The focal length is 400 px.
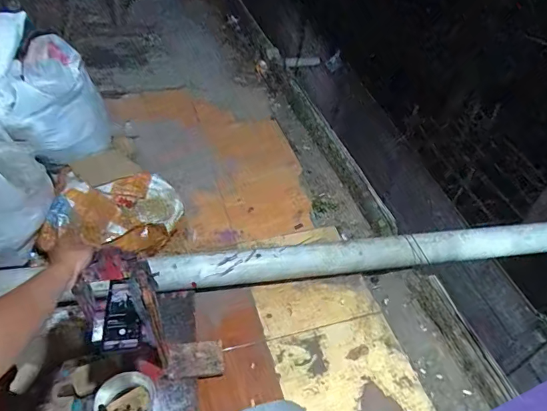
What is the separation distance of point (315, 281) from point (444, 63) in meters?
1.03

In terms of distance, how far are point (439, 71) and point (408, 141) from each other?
0.31m

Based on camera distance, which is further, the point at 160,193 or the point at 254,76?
the point at 254,76

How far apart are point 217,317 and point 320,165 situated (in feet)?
2.90

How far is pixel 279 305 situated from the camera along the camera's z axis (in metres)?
1.32

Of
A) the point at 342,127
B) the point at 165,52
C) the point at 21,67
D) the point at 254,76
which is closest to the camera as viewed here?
the point at 21,67

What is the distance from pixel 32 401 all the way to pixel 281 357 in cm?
67.6

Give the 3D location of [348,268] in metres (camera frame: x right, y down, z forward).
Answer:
(0.263, 0.220, 1.407)

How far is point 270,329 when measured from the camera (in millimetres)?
1268

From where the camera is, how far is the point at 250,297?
4.366 ft

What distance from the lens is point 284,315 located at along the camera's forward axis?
1.30 m

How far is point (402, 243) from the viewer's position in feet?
4.66

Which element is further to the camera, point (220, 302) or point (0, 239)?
point (220, 302)

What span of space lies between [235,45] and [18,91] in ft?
4.71

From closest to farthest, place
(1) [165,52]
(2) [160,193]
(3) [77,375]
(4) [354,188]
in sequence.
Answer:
(3) [77,375]
(2) [160,193]
(4) [354,188]
(1) [165,52]

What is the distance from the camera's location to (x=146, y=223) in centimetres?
130.0

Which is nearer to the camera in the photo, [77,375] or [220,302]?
[77,375]

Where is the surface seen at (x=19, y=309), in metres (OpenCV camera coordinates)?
(-0.351, 0.144, 0.554)

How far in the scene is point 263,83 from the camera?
7.861ft

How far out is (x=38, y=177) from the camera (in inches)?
44.09

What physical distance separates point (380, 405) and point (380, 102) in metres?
1.30

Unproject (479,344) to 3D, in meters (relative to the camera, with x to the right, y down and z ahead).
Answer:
(0.626, 0.423, 1.230)

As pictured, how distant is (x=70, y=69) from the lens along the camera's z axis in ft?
4.25
